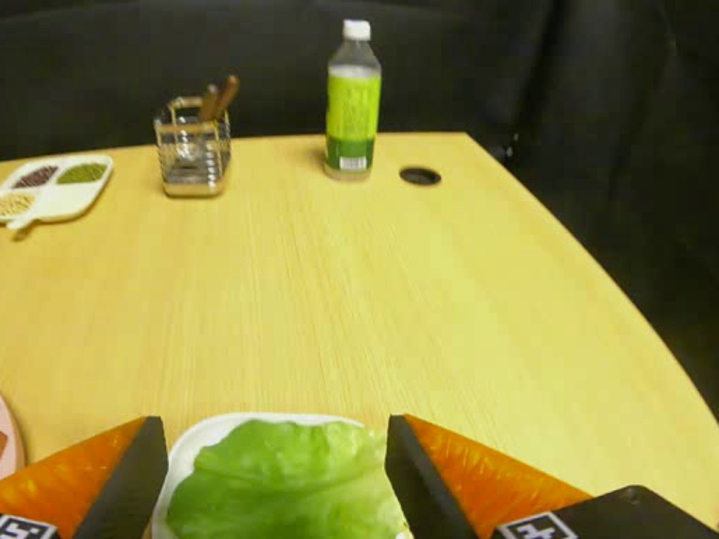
Operator: Measure how far the surface at x=420, y=388 and the surface at x=661, y=143 are from each other.
Options: 1465 mm | 331 mm | 696 mm | 3082 mm
Robot: 696 mm
Operator: What is the distance between the camera and the surface at x=50, y=395?
Options: 268 mm | 587 mm
Robot: 268 mm
Operator: What's the z-distance of the surface at x=71, y=81 from the camera?
Options: 263 mm | 1154 mm | 2419 mm | 551 mm
Robot: 551 mm
Operator: Given the surface at x=348, y=13 and the surface at x=507, y=76, return the one farther from the camera.
Options: the surface at x=348, y=13 | the surface at x=507, y=76
Robot: the surface at x=507, y=76
Operator: Roughly how far is the surface at x=507, y=76 from the surface at x=348, y=13 in the actual scene?
Options: 349 mm | 669 mm
Robot: 349 mm
Operator: If I'm looking through this camera, how far away is the surface at x=420, y=388?
Options: 314 mm | 548 mm
Robot: 314 mm
